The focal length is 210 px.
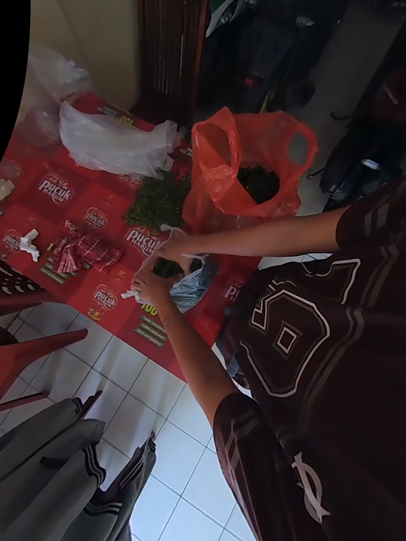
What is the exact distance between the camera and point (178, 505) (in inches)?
50.56

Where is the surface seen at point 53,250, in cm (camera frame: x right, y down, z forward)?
(-57.2, -7.7, 80.8)

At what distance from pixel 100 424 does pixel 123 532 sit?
39.7 centimetres

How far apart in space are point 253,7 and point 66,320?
7.566 ft

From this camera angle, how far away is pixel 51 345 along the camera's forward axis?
126.8 cm

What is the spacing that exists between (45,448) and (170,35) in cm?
213.0

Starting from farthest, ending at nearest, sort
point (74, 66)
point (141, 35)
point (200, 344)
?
1. point (141, 35)
2. point (74, 66)
3. point (200, 344)

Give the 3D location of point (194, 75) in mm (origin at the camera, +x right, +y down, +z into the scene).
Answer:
(-58, -1321, 1432)

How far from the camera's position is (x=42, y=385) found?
1.390 metres

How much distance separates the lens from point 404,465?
136 millimetres

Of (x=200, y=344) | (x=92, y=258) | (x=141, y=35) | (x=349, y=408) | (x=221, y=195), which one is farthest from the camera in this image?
(x=141, y=35)

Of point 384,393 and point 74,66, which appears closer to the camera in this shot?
point 384,393

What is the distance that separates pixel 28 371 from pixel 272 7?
7.988 feet

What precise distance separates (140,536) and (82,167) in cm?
200.4

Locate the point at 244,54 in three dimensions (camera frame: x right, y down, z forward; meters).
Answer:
(0.255, -1.323, 1.296)

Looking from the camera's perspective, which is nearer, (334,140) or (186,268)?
(186,268)

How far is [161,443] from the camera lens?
4.802 feet

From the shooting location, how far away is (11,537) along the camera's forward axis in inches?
22.05

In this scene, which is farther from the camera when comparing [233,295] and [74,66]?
[74,66]

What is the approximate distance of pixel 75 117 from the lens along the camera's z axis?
2.659 feet

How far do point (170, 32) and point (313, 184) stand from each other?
1.330 m

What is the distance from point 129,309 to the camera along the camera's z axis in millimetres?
766

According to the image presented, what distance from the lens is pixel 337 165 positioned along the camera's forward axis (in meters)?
1.215
